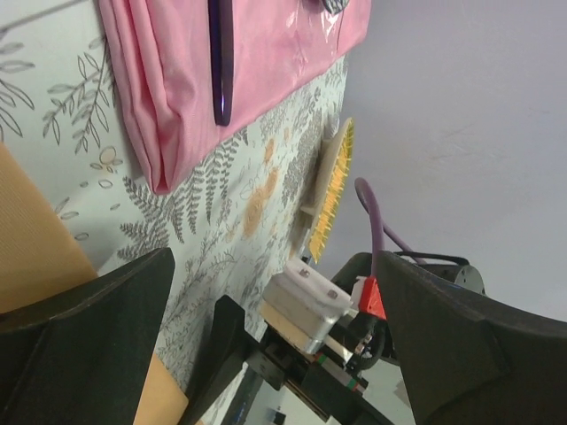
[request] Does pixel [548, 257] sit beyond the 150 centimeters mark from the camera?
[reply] No
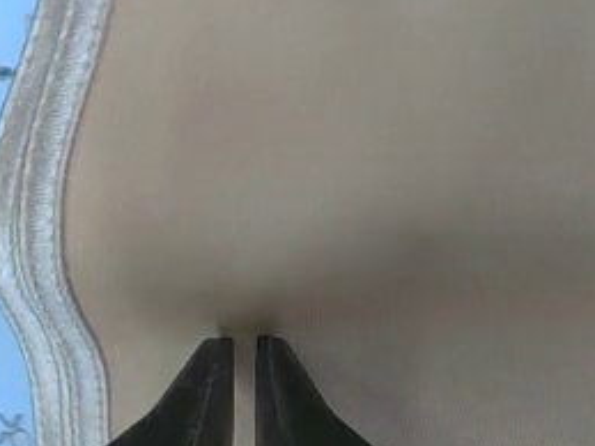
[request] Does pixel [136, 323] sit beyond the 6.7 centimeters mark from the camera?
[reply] Yes
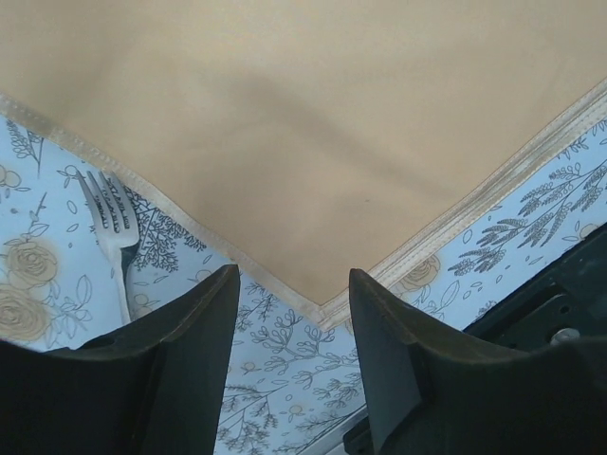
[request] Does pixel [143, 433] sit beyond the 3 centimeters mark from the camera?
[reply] Yes
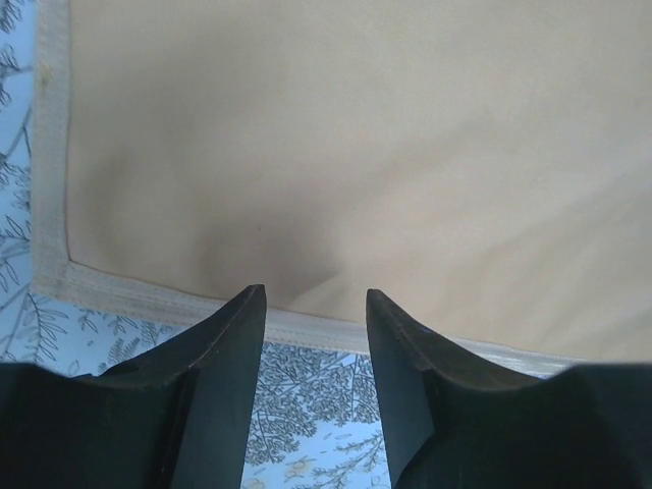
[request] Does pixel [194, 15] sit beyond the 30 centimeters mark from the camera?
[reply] No
